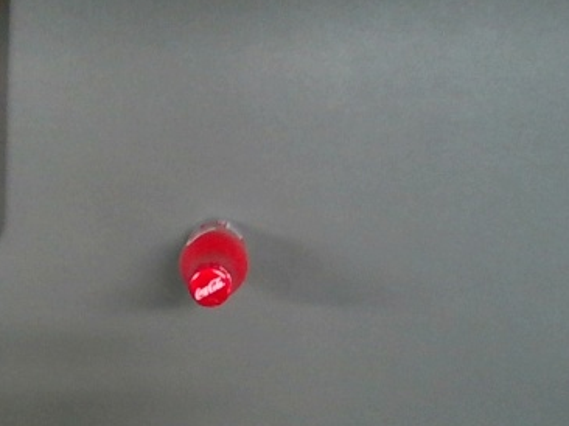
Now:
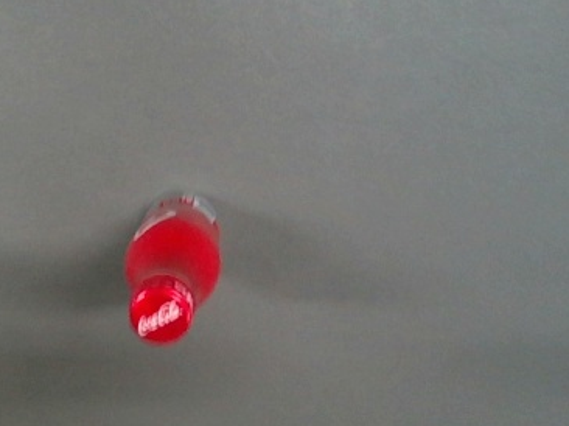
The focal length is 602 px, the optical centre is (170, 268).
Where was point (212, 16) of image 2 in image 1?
[239, 90]
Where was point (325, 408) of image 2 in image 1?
[329, 391]
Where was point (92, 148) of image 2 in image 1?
[149, 185]
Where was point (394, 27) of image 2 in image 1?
[374, 97]
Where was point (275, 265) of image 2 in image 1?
[288, 275]
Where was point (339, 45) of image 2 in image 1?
[334, 111]
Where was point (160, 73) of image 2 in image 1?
[201, 131]
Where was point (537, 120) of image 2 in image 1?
[484, 165]
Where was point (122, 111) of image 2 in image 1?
[172, 158]
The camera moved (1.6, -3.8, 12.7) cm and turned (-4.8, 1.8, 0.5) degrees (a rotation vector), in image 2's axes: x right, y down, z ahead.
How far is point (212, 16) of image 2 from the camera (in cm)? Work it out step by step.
Match in image 1: (239, 90)
Lens distortion: small
Corrected for the turn = (239, 90) rotated by (4.8, -1.8, -0.5) degrees = (220, 34)
Shift in y = 34 - 16 = 18 px
Pixels from centre = 34 - 268 = -234 px
Depth = (focal length · move down - pixels from centre · move ahead) / shift = (602 · (-3.8) - (-234) · 12.7) / 18 = (-2287.6 - (-2971.8)) / 18 = 684.2 / 18 = 38.0 cm
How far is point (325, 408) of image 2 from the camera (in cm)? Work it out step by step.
Match in image 1: (329, 391)
Lens distortion: small
Corrected for the turn = (329, 391) rotated by (4.8, -1.8, -0.5) degrees = (308, 337)
Shift in y = 337 - 408 = -71 px
Pixels from centre = 337 - 268 = 69 px
Depth = (focal length · move down - pixels from centre · move ahead) / shift = (602 · (-3.8) - 69 · 12.7) / (-71) = (-2287.6 - 876.3) / (-71) = -3163.9 / (-71) = 44.6 cm
